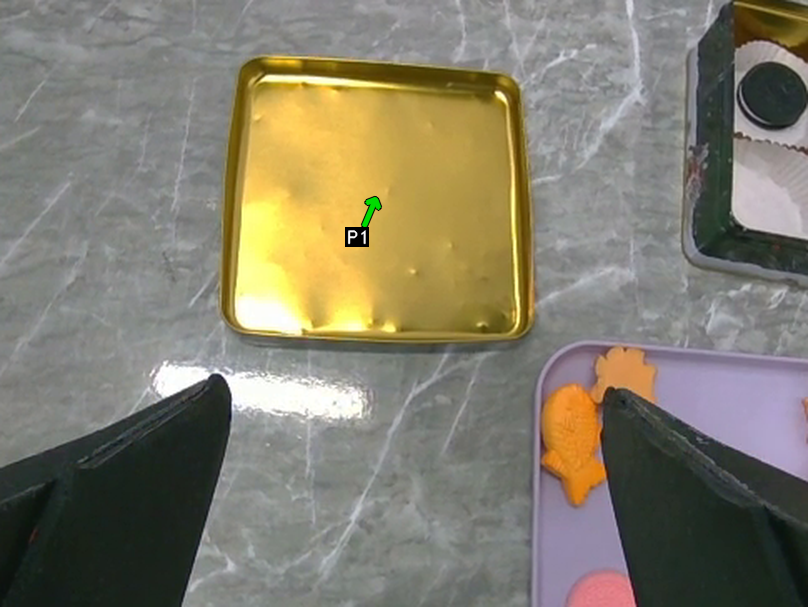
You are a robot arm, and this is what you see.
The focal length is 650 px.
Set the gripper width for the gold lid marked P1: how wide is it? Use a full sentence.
The gold lid marked P1 is approximately 18.1 cm in width.
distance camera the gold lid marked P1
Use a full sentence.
Relative to the camera, the gold lid marked P1 sits at a depth of 39.0 cm.
